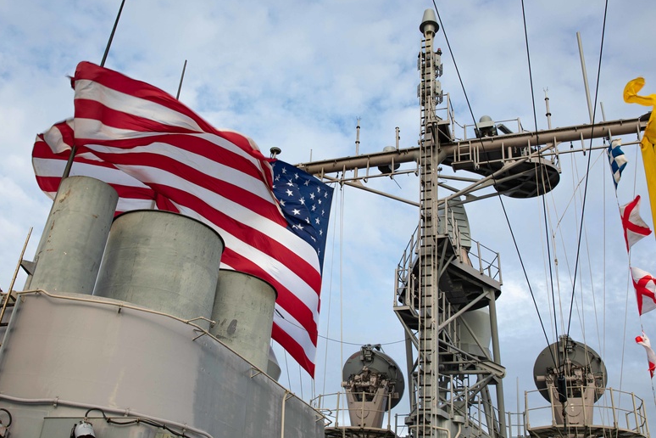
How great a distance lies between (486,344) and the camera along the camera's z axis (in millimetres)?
17751

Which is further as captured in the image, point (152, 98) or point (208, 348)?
point (152, 98)

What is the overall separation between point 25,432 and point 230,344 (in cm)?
296

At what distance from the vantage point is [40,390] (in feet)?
18.3

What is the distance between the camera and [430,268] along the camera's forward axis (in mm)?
14315

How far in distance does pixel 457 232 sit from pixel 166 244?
1041 centimetres

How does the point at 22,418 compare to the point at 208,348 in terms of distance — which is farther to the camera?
the point at 208,348

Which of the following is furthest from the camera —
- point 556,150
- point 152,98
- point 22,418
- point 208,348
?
point 556,150

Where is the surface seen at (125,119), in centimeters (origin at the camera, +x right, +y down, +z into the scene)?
(-260, -128, 868)

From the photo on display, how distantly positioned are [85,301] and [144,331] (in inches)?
22.6

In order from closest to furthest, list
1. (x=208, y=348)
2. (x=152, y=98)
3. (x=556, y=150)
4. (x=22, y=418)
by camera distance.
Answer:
(x=22, y=418) → (x=208, y=348) → (x=152, y=98) → (x=556, y=150)

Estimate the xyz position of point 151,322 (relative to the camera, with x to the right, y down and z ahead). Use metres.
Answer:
(-1.60, 0.93, 6.14)

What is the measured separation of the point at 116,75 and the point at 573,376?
13.9 m

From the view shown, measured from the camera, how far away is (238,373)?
7183 millimetres

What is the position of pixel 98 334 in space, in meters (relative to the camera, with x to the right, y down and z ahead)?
(-1.98, 0.99, 5.85)

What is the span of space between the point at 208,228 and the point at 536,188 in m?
11.4

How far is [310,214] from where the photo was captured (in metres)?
11.8

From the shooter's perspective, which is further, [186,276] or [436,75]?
[436,75]

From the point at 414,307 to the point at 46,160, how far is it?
8.75 meters

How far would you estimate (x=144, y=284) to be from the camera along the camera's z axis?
277 inches

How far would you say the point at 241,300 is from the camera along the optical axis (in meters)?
8.42

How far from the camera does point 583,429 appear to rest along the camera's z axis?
16.2 metres

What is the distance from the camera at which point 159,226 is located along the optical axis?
23.8 feet
